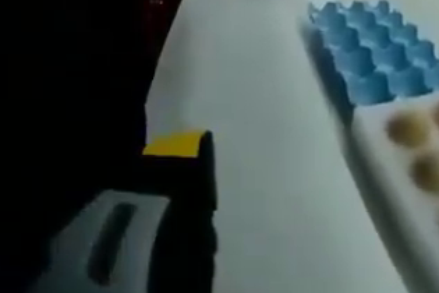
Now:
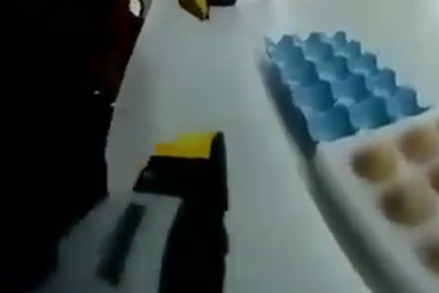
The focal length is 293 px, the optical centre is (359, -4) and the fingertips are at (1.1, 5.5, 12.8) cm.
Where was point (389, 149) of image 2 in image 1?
[424, 118]
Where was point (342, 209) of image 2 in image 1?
[372, 174]
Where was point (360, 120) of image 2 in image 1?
[398, 88]
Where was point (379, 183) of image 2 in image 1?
[412, 149]
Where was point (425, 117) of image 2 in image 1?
out of view
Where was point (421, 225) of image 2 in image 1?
out of view
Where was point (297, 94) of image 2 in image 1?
[338, 58]
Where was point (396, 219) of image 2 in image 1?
[424, 187]
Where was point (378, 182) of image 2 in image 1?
[411, 148]
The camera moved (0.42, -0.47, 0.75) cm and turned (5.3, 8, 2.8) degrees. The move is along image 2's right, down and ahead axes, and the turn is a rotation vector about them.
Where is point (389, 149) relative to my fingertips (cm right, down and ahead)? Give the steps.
Match in image 1: (424, 118)
Lens distortion: too large to triangulate
Depth by eye: about 24.2 cm
Right of the camera: about 2.7 cm
Down from the camera: about 14.0 cm
From the fingertips = (right, down, depth) - fingertips = (2.7, 14.0, 24.2) - (1.1, 5.5, 12.8) = (1.6, 8.5, 11.4) cm
Between the fingers? no
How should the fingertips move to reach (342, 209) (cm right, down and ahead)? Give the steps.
Match in image 1: (372, 174)
Lens distortion: too large to triangulate
Depth by eye: about 18.6 cm
Right of the camera: about -1.4 cm
Down from the camera: about 16.8 cm
From the fingertips = (right, down, depth) - fingertips = (-1.4, 16.8, 18.6) - (1.1, 5.5, 12.8) = (-2.5, 11.3, 5.8) cm
Between the fingers? no
